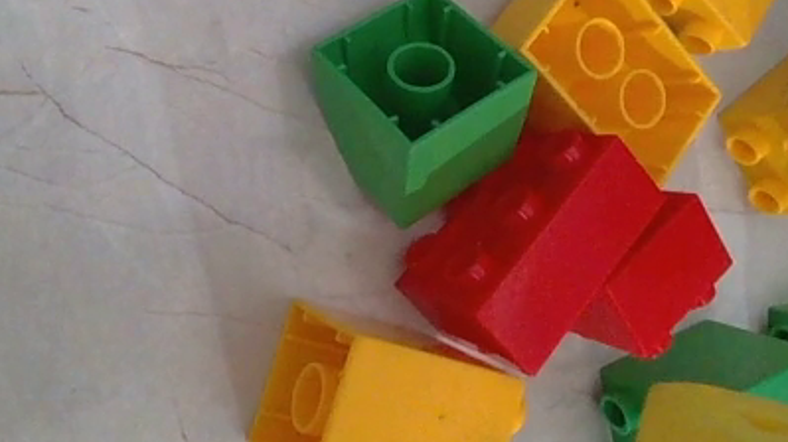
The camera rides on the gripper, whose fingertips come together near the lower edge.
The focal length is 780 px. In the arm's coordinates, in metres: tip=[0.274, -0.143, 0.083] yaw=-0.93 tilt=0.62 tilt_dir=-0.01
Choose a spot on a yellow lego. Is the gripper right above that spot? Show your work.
Yellow lego: pixel (384, 429)
Spot straight below the gripper: (167, 322)
Gap right in the image ≈ 0.031 m
Gap up in the image ≈ -0.016 m
Image right, in the arm's axes = (cos(yaw), sin(yaw)) = (cos(-0.93), sin(-0.93)) = (0.598, -0.802)
Image up, in the arm's axes = (-sin(yaw), cos(yaw)) = (0.802, 0.598)
Move = gap right × image right + gap up × image up = 0.031 × (0.598, -0.802) + (-0.016) × (0.802, 0.598) = (0.006, -0.034) m
New position = tip + move = (0.274, -0.143) + (0.006, -0.034) = (0.280, -0.177) m
Length of the move = √(0.006² + (-0.034)²) = 0.035 m
Lined up (within 0.02 m)? 0.035 ≥ 0.02, so no
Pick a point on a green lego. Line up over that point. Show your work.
Green lego: pixel (423, 97)
Spot straight below the gripper: (167, 322)
Gap right in the image ≈ 0.044 m
Gap up in the image ≈ 0.044 m
Image right, in the arm's axes = (cos(yaw), sin(yaw)) = (cos(-0.93), sin(-0.93)) = (0.598, -0.802)
Image up, in the arm's axes = (-sin(yaw), cos(yaw)) = (0.802, 0.598)
Move = gap right × image right + gap up × image up = 0.044 × (0.598, -0.802) + 0.044 × (0.802, 0.598) = (0.062, -0.009) m
New position = tip + move = (0.274, -0.143) + (0.062, -0.009) = (0.336, -0.152) m
Length of the move = √(0.062² + (-0.009)²) = 0.063 m
Already lined up (within 0.02 m)? 0.063 ≥ 0.02, so no
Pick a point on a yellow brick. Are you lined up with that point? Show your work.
Yellow brick: pixel (617, 73)
Spot straight below the gripper: (167, 322)
Gap right in the image ≈ 0.093 m
Gap up in the image ≈ 0.050 m
Image right, in the arm's axes = (cos(yaw), sin(yaw)) = (cos(-0.93), sin(-0.93)) = (0.598, -0.802)
Image up, in the arm's axes = (-sin(yaw), cos(yaw)) = (0.802, 0.598)
Move = gap right × image right + gap up × image up = 0.093 × (0.598, -0.802) + 0.050 × (0.802, 0.598) = (0.096, -0.045) m
New position = tip + move = (0.274, -0.143) + (0.096, -0.045) = (0.370, -0.188) m
Length of the move = √(0.096² + (-0.045)²) = 0.106 m
Lined up (within 0.02 m)? 0.106 ≥ 0.02, so no
